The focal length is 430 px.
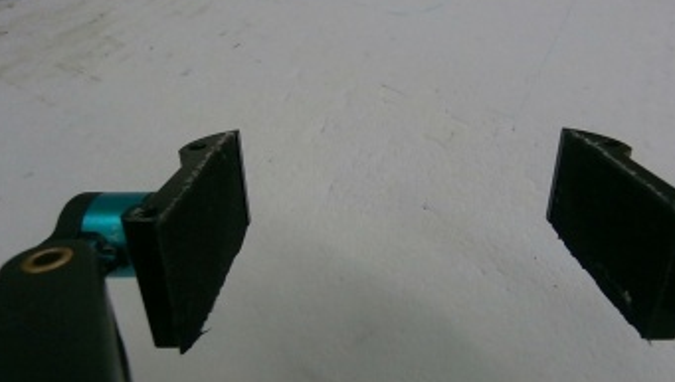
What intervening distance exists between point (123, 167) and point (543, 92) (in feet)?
0.642

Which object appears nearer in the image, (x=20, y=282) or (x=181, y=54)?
(x=20, y=282)

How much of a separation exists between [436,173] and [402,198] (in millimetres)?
20

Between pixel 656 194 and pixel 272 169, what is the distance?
13.3 cm

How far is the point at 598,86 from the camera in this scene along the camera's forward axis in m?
0.211

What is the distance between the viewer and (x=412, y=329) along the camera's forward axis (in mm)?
134

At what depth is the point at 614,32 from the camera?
24.4 cm

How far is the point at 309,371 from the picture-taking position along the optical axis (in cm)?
12.7

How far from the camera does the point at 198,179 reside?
85mm

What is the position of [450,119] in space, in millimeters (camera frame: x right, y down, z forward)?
(52, -33, 195)

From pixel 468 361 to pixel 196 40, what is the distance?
20.5 cm

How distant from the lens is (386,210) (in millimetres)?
163

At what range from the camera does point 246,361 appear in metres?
0.129

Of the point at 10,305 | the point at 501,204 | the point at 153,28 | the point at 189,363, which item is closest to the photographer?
the point at 10,305

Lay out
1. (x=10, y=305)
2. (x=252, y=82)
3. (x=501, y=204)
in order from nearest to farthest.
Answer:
(x=10, y=305)
(x=501, y=204)
(x=252, y=82)

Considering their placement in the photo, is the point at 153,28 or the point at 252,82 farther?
the point at 153,28

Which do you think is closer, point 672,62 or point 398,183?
point 398,183

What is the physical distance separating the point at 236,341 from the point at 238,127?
0.095 m

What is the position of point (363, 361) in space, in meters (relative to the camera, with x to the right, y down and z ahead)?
(0.008, 0.050, 0.128)

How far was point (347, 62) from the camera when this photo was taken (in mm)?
223

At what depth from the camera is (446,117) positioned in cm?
19.6

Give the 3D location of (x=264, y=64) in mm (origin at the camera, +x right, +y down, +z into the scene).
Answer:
(-37, -65, 221)

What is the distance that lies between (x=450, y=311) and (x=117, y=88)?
0.181m
